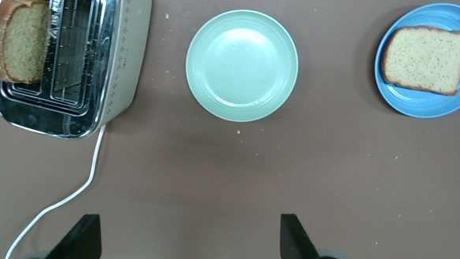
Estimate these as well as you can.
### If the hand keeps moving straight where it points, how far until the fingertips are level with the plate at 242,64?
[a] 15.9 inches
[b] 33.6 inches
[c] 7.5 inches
[a]

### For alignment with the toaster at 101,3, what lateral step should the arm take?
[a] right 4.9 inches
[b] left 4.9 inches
[b]

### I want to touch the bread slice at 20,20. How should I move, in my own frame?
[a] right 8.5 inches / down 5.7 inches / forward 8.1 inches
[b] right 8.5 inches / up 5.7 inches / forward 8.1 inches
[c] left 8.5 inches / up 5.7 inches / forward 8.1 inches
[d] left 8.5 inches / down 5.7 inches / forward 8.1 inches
[c]

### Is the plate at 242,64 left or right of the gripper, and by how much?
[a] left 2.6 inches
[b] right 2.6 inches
[b]

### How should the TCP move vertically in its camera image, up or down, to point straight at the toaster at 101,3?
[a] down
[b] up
[b]

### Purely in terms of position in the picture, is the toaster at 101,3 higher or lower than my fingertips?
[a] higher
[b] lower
[a]

